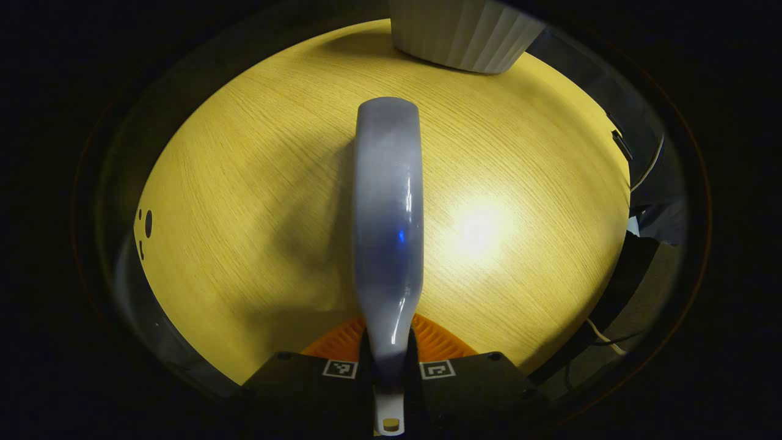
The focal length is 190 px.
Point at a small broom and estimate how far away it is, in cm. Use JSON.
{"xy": [389, 208], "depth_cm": 9.3}
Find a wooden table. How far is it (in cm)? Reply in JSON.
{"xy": [244, 201], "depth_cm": 14.8}
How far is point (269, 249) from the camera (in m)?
0.148
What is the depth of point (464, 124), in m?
0.157
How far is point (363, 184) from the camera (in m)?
0.094
